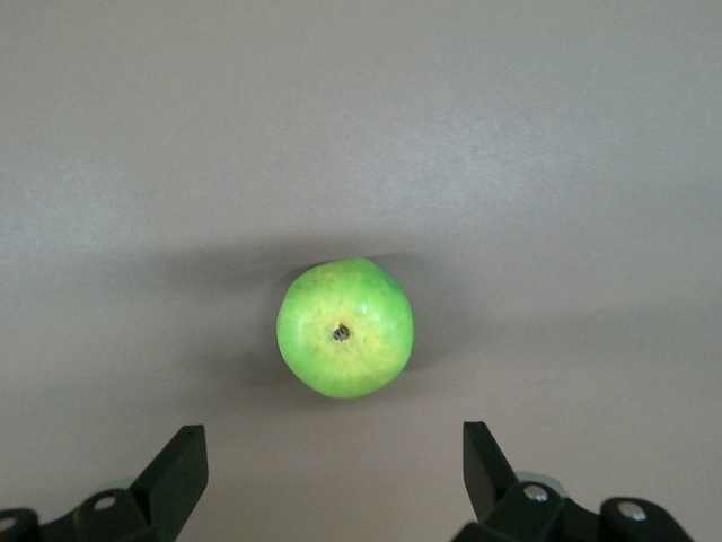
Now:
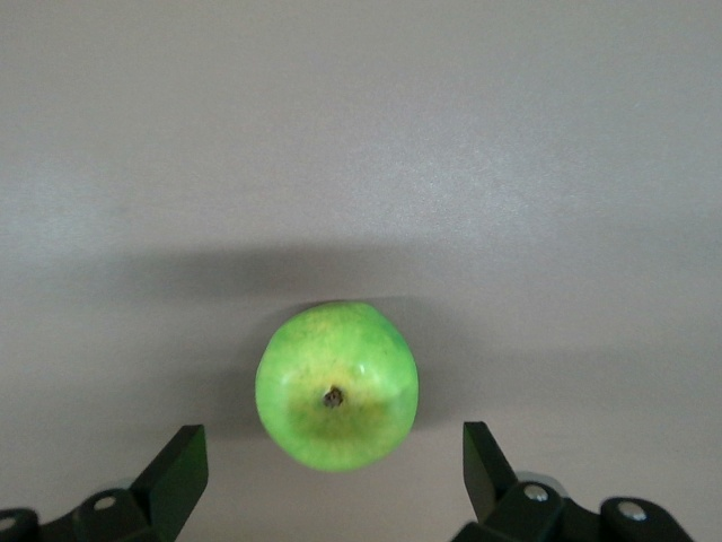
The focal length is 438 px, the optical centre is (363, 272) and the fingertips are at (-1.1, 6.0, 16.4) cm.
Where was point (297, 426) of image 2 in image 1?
[313, 358]
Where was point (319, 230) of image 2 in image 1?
[323, 200]
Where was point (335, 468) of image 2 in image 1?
[346, 392]
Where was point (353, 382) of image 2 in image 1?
[357, 319]
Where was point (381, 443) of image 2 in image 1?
[383, 368]
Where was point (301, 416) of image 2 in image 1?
[316, 349]
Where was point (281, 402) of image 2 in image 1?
[299, 339]
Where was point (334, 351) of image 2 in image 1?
[340, 294]
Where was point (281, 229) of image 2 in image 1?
[289, 201]
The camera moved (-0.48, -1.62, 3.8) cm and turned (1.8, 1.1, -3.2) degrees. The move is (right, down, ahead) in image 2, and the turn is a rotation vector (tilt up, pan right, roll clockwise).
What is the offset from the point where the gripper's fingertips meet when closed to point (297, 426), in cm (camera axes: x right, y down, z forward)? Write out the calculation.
Same point in image 1: (313, 358)
Lens distortion: small
Without the rotation = (313, 358) rotated by (-1.8, -1.1, 3.2) degrees = (299, 369)
Parallax in y = 369 − 426 = -57 px
Pixels from centre = 369 − 272 = 97 px
Depth = (focal length × move down − pixels from centre × move ahead) ÷ parallax = (438 × (-1.62) − 97 × 3.8) ÷ (-57) = (-709.56 − 368.6) ÷ (-57) = -1078.16 ÷ (-57) = 18.9 cm
Right of the camera = (x − centre x) × depth ÷ focal length = (297 − 363) × 18.9 ÷ 438 = -2.8 cm
Down from the camera = (y − centre y) × depth ÷ focal length = (426 − 272) × 18.9 ÷ 438 = 6.6 cm
Offset = (right, down, depth) − fingertips = (-2.8, 6.6, 18.9) − (-1.1, 6.0, 16.4) = (-1.7, 0.6, 2.5) cm
Between the fingers? no
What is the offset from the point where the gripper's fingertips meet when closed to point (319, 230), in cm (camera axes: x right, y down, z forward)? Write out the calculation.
Same point in image 1: (323, 200)
Lens distortion: small, but there's too little parallax to triangulate reliably
Depth by eye ≈ 24.4 cm
Right of the camera = (x − centre x) × depth ÷ focal length = (319 − 363) × 24.4 ÷ 438 = -2.5 cm
Down from the camera = (y − centre y) × depth ÷ focal length = (230 − 272) × 24.4 ÷ 438 = -2.3 cm
Offset = (right, down, depth) − fingertips = (-2.5, -2.3, 24.4) − (-1.1, 6.0, 16.4) = (-1.4, -8.3, 8.0) cm
Between the fingers? no
